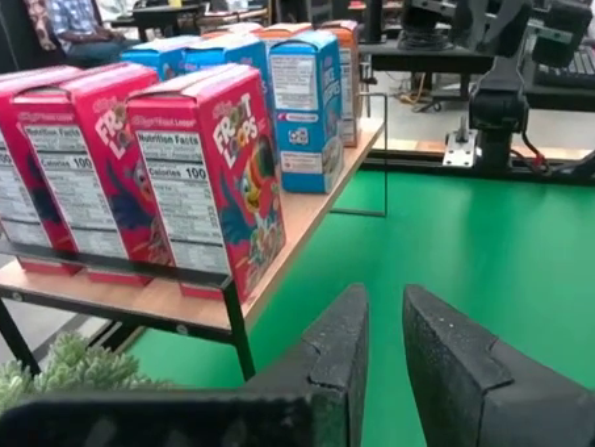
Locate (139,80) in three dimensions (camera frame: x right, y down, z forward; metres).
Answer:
(-0.091, -0.084, 0.262)

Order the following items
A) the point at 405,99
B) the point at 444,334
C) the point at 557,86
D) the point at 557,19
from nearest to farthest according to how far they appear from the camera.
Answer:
the point at 444,334 → the point at 557,19 → the point at 557,86 → the point at 405,99

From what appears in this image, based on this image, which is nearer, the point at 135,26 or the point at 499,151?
the point at 499,151

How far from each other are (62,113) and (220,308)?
0.434ft

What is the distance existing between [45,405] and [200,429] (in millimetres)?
13

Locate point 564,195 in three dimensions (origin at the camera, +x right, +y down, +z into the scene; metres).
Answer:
(0.419, -0.044, 0.623)

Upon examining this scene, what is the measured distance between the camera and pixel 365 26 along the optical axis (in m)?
1.173

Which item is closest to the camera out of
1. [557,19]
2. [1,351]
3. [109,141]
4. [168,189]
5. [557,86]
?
[168,189]

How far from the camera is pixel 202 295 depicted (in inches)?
10.49

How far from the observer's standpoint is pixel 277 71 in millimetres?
331

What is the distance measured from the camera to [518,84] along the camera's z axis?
0.617 m

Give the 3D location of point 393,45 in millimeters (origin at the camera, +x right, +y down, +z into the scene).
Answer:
(263, -487, 1142)

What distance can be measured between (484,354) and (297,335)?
1.258 ft

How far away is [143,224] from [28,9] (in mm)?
5621

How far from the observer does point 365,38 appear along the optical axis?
119.3 cm

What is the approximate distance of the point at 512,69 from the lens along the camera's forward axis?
24.59 inches

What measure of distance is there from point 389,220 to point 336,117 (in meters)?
0.270

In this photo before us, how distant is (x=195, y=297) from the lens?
26.8cm

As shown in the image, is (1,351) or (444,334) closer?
(444,334)

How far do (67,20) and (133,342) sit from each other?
4.590 m

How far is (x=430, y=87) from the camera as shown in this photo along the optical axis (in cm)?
451.7

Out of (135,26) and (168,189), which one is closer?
(168,189)

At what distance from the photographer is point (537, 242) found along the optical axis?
1.720 ft
